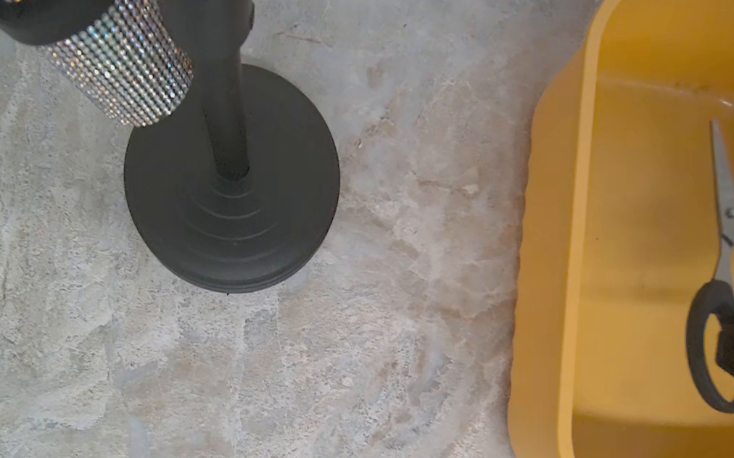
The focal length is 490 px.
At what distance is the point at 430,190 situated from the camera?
275 millimetres

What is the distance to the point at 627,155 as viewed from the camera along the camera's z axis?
300 millimetres

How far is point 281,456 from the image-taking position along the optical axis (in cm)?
22.7

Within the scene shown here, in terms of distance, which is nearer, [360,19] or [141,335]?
[141,335]

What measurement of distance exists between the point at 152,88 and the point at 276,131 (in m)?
0.10

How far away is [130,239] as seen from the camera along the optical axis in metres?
0.23

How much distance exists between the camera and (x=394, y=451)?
0.788 ft

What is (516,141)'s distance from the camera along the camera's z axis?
29.4cm

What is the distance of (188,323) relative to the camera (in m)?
0.23

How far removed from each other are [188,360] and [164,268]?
4.6 centimetres

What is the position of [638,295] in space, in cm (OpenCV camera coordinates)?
(14.1, 3.6, 28.3)

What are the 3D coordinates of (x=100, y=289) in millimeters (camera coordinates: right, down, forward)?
(-134, 28, 226)

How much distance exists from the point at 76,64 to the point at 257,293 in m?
0.14

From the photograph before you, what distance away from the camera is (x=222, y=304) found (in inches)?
9.37

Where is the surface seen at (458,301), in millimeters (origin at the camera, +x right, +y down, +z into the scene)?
(46, 37, 265)

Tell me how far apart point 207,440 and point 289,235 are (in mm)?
104

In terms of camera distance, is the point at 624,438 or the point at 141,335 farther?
the point at 624,438

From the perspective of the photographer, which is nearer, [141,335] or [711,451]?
[141,335]

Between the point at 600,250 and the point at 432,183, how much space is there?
0.310 feet

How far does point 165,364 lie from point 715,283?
0.26 meters

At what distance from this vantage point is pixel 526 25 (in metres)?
0.31

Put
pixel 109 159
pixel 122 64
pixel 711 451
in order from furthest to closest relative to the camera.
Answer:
pixel 711 451
pixel 109 159
pixel 122 64

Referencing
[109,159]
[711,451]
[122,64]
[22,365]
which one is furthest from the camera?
[711,451]
